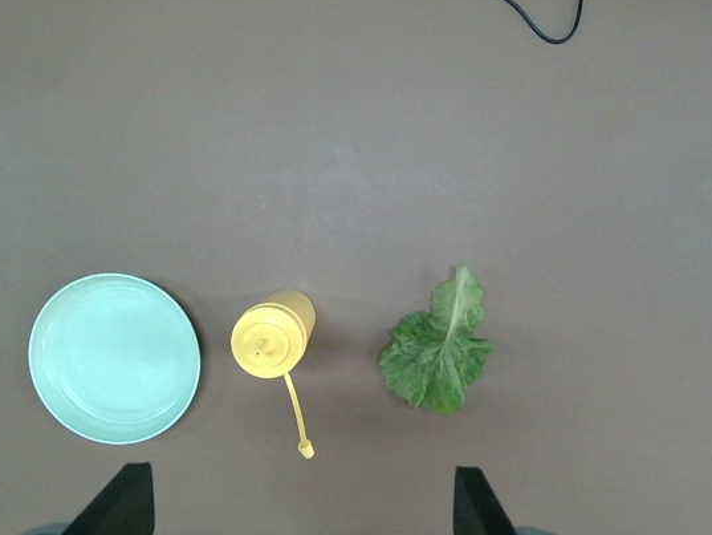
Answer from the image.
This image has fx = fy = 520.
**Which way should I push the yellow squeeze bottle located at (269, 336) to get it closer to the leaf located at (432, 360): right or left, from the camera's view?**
right

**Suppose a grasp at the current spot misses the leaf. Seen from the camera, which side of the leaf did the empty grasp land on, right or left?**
left

